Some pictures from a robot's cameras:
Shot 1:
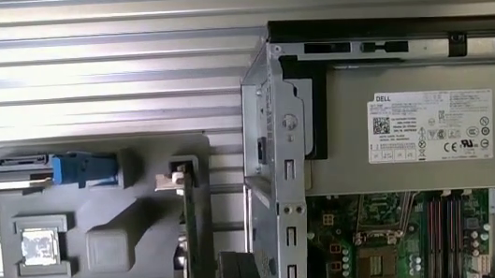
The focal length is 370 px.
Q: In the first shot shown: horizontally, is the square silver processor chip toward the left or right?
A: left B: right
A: A
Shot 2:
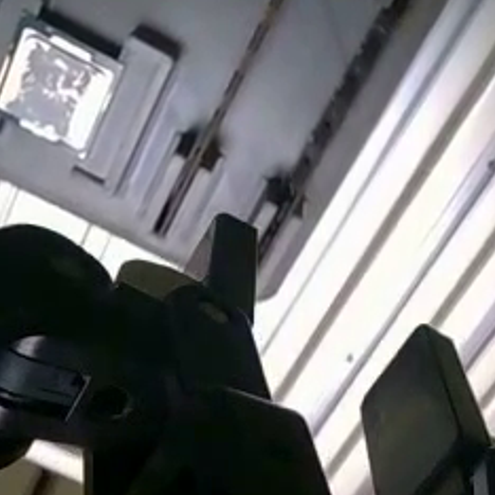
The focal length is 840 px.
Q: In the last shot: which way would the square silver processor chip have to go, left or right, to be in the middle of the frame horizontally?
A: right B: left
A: A
